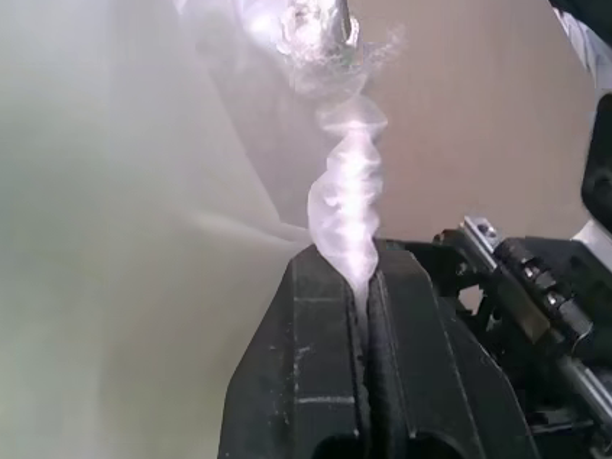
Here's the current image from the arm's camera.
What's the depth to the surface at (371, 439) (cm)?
6.6cm or so.
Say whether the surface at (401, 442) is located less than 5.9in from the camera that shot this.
Yes.
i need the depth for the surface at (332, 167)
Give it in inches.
Close to 3.4in.
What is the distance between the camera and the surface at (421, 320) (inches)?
About 2.8in.
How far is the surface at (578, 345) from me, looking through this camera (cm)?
13.0cm.
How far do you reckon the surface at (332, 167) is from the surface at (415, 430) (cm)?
~4.2cm
